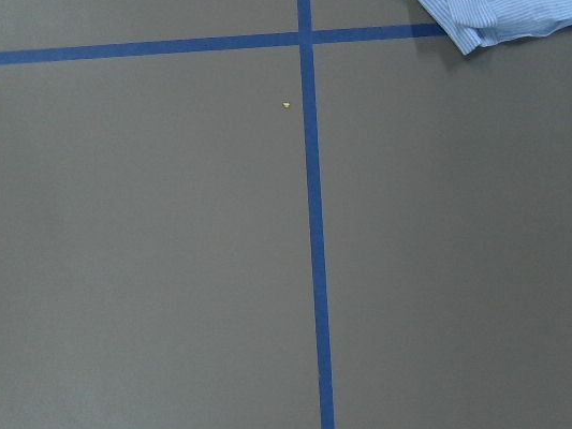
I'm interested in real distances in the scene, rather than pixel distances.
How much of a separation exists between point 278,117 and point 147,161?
0.343 feet

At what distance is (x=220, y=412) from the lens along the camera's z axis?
374 mm

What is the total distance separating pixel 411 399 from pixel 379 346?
46 mm

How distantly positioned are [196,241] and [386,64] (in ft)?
0.639

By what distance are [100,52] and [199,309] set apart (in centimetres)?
20.9

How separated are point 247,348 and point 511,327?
197 mm

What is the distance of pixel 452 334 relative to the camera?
0.377m

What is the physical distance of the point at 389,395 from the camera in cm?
37.6

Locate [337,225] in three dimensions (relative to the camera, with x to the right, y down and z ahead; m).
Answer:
(0.039, 0.008, 0.376)

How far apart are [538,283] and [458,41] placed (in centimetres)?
18.8

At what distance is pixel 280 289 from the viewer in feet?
1.231

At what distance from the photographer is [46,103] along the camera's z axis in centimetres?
37.4

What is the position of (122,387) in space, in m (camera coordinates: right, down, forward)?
(-0.124, 0.132, 0.373)

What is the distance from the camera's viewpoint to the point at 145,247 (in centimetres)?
37.4

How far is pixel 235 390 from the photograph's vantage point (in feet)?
1.227

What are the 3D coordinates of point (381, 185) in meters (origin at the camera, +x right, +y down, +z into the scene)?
(0.071, -0.022, 0.377)

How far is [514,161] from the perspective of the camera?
37.9 centimetres

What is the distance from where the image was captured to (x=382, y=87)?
0.378m
